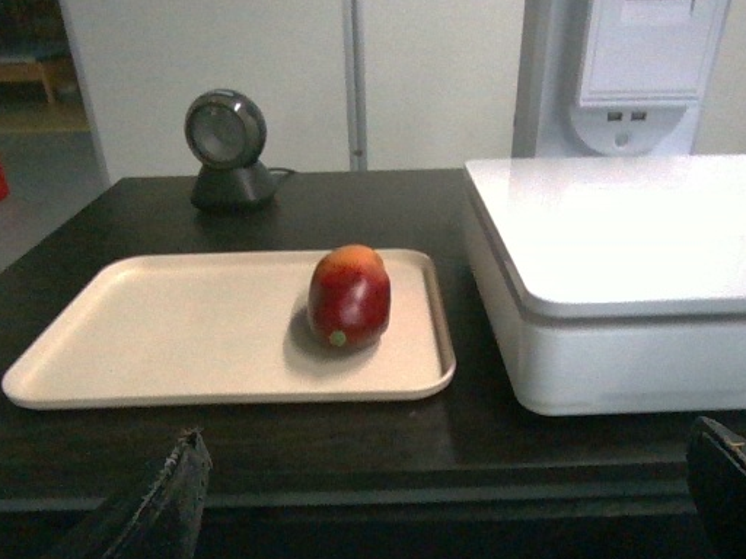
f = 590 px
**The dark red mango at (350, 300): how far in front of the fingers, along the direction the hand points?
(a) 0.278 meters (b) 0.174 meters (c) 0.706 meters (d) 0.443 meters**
(a) 0.278 meters

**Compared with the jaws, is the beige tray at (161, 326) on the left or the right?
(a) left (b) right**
(a) left

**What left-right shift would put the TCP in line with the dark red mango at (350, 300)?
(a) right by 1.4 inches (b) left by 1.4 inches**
(b) left by 1.4 inches

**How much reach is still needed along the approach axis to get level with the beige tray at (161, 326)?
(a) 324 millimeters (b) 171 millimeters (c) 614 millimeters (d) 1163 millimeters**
(a) 324 millimeters

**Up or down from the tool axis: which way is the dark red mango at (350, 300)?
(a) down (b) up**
(a) down

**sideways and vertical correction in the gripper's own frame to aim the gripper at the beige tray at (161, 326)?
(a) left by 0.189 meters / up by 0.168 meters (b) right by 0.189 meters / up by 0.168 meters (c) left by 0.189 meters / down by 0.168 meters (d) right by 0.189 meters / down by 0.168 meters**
(c) left by 0.189 meters / down by 0.168 meters

